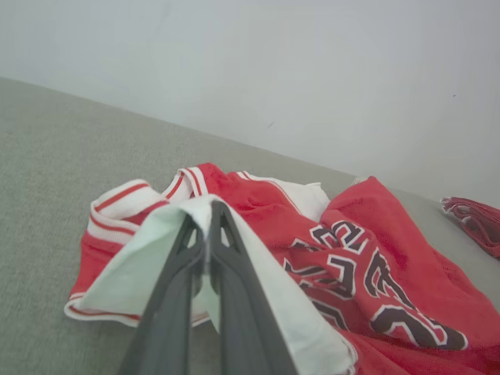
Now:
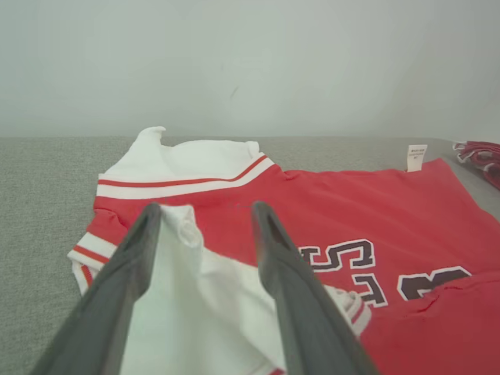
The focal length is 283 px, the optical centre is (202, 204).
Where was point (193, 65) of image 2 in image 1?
[248, 94]
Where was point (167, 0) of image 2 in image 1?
[240, 46]
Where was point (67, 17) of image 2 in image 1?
[172, 44]
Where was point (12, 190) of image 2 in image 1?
[122, 125]
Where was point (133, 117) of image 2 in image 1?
[195, 122]
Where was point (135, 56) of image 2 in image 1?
[208, 79]
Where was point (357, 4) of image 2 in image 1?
[383, 75]
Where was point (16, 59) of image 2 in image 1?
[130, 63]
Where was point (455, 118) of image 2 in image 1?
[473, 192]
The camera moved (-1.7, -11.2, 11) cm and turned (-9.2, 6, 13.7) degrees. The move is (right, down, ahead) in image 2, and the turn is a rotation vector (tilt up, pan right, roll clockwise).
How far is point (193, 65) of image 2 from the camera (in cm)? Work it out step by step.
In image 1: (248, 94)
Lens distortion: small
With the camera's turn undone = (248, 94) rotated by (9.2, -6, -13.7) degrees = (186, 34)
Shift in y = 34 − 65 = -31 px
Pixels from centre = 34 − 204 = -170 px
Depth = (focal length × move down − pixels from centre × move ahead) ÷ shift = (283 × (-11.2) − (-170) × 11) ÷ (-31) = (-3169.6 − (-1870)) ÷ (-31) = -1299.6 ÷ (-31) = 41.9 cm
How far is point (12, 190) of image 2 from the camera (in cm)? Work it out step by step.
In image 1: (122, 125)
Lens distortion: small
With the camera's turn undone = (122, 125) rotated by (9.2, -6, -13.7) degrees = (59, 97)
Shift in y = 97 − 190 = -93 px
Pixels from centre = 97 − 204 = -107 px
Depth = (focal length × move down − pixels from centre × move ahead) ÷ shift = (283 × (-11.2) − (-107) × 11) ÷ (-93) = (-3169.6 − (-1177)) ÷ (-93) = -1992.6 ÷ (-93) = 21.4 cm
